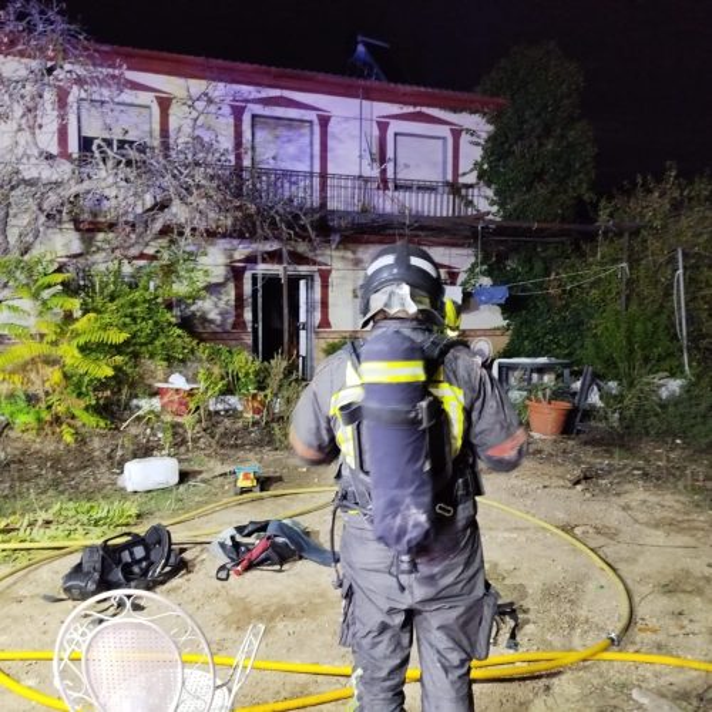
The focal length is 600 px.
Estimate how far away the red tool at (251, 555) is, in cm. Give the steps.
Edge pixels: (271, 536), (234, 575)
Physical span parallel to the image plane ~ 37.7 cm
Span in pixels = sqrt((271 - 234)**2 + (575 - 536)**2) = 54 px
Distance from the camera = focal length * physical span / span in pixels = 600 * 37.7 / 54 = 418.9 cm
